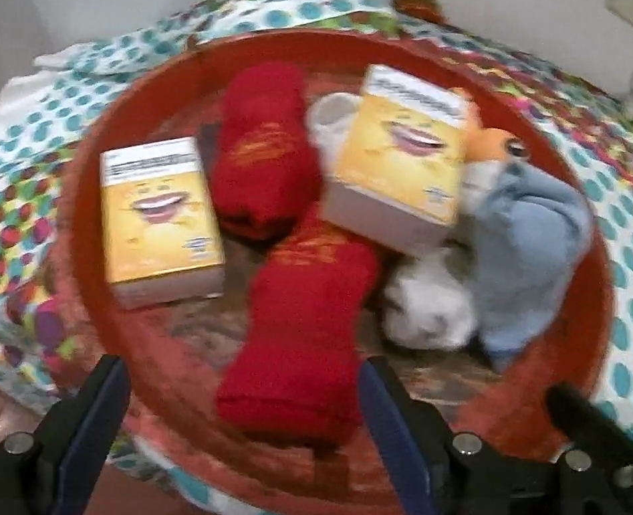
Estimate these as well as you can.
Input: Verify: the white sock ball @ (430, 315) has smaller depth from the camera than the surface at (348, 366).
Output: No
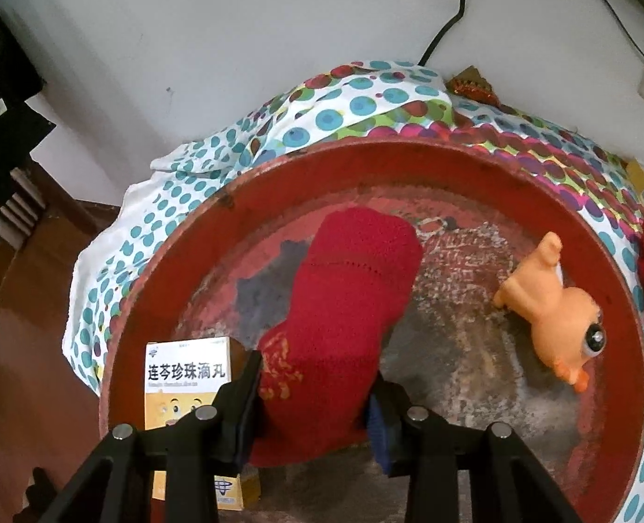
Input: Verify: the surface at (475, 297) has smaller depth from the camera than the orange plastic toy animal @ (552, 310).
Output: No
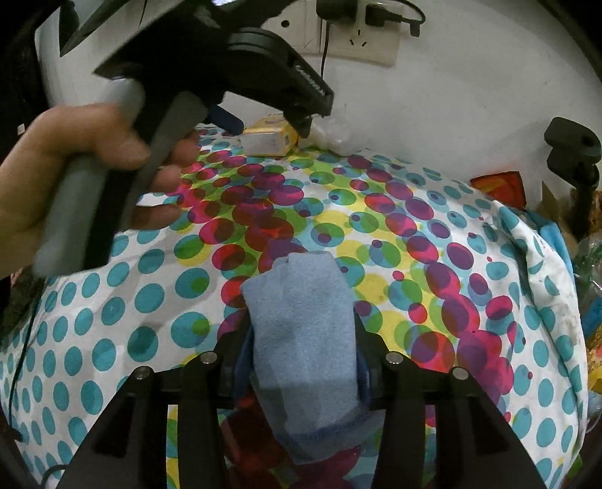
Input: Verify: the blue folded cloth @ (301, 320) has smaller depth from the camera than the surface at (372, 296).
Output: Yes
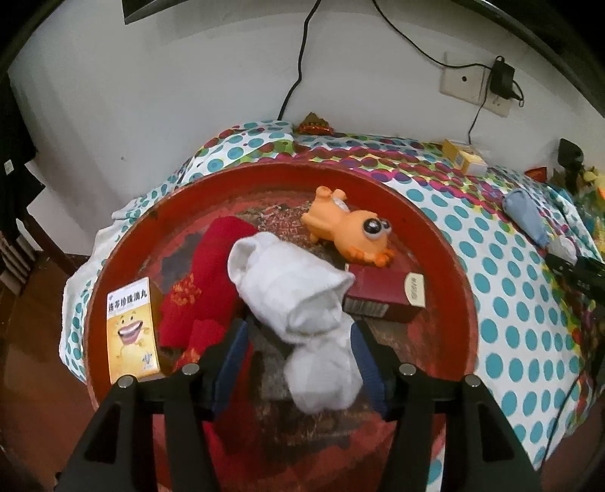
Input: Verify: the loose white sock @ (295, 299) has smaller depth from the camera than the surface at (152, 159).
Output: Yes
